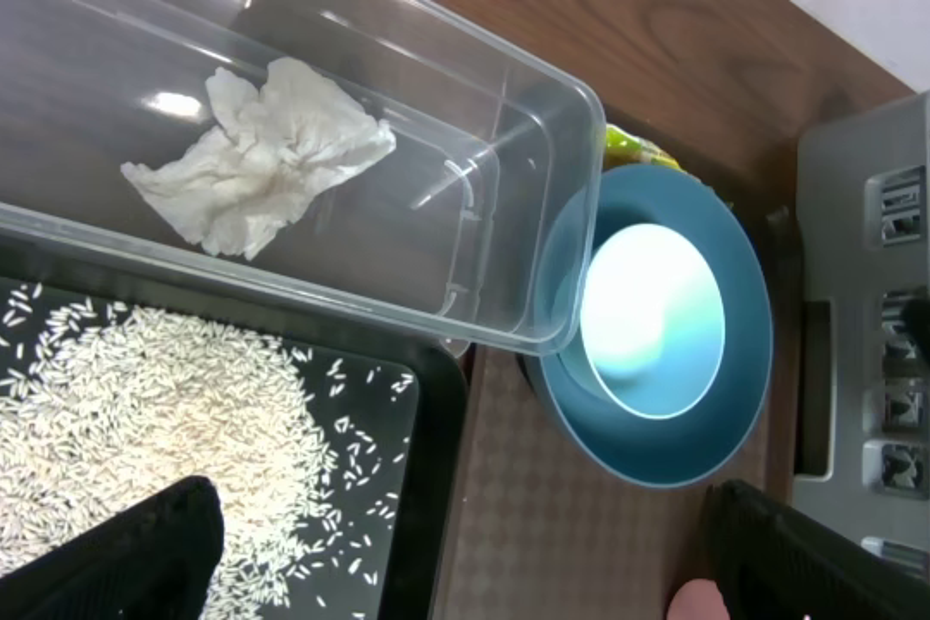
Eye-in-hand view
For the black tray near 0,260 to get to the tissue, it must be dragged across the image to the right.
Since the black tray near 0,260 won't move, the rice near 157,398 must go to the left in the image to meet it.
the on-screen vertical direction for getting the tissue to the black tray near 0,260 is down
